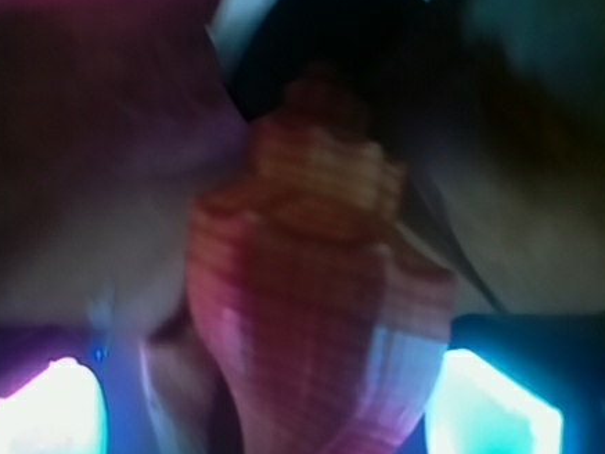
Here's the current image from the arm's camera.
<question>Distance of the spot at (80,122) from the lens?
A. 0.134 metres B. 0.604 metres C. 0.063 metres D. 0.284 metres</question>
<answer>C</answer>
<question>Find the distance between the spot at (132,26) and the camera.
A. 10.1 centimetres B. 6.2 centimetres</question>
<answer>B</answer>
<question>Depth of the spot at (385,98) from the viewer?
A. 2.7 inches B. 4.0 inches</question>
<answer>A</answer>
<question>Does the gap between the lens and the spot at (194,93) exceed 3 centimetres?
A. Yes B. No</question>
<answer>A</answer>
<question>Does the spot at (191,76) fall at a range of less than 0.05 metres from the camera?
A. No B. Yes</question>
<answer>A</answer>
